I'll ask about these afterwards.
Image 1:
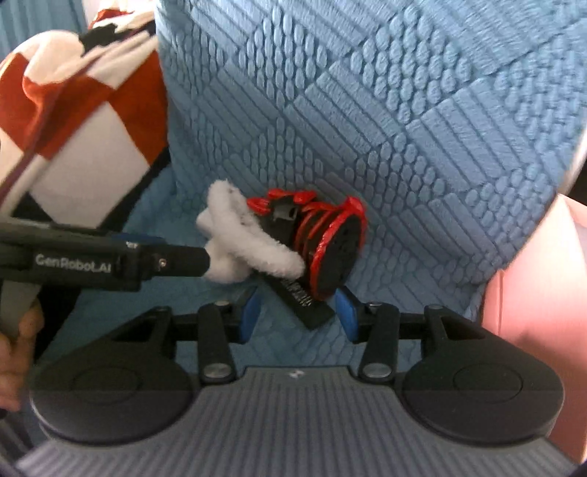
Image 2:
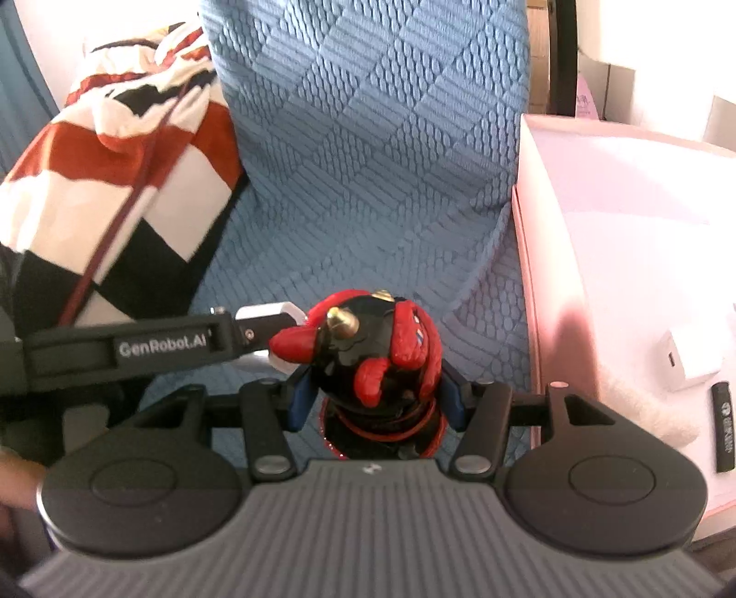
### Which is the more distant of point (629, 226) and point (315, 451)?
Point (629, 226)

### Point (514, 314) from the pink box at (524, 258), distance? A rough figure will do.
5 cm

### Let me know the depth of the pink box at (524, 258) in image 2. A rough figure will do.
29 cm

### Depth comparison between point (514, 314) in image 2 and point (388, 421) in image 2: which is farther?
Point (514, 314) in image 2

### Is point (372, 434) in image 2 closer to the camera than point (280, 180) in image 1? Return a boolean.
True

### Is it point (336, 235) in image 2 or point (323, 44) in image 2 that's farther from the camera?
Point (336, 235) in image 2

